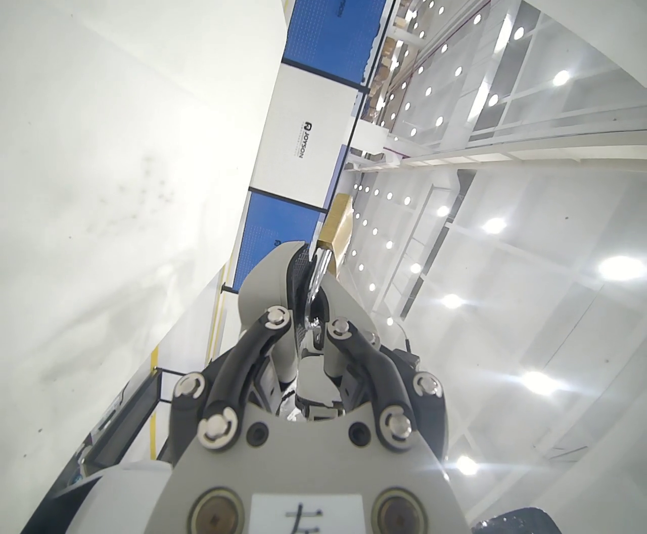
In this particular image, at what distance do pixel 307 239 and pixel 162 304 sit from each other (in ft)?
10.326

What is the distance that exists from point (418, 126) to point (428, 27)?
4271 mm

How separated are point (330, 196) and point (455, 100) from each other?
912.8cm

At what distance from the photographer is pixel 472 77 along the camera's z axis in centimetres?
787.7

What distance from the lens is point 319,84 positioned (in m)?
2.743

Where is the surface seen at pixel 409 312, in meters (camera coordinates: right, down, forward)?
(3.927, 1.841, 9.984)

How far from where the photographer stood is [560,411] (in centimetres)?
533.7

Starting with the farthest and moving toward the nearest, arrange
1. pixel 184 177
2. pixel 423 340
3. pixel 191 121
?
pixel 423 340 > pixel 184 177 > pixel 191 121

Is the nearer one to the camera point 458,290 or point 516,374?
point 516,374

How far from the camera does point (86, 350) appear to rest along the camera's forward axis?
216 mm

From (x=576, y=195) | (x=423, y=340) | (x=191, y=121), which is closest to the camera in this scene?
(x=191, y=121)

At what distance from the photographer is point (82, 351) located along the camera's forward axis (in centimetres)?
21.0

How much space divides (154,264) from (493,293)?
29.322 feet

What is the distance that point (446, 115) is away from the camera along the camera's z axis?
354.33 inches

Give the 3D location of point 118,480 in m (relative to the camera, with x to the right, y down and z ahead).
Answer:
(-0.335, 0.362, 0.373)

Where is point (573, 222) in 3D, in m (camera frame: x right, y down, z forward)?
(6.198, -1.078, 5.337)

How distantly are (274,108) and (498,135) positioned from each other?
758.8 cm

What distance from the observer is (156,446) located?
2.599 metres

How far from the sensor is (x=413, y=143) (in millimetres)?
10214

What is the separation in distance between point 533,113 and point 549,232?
3.231 meters

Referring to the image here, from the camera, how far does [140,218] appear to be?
0.233m

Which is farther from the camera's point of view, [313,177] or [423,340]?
[423,340]

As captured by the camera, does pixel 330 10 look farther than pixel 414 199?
No
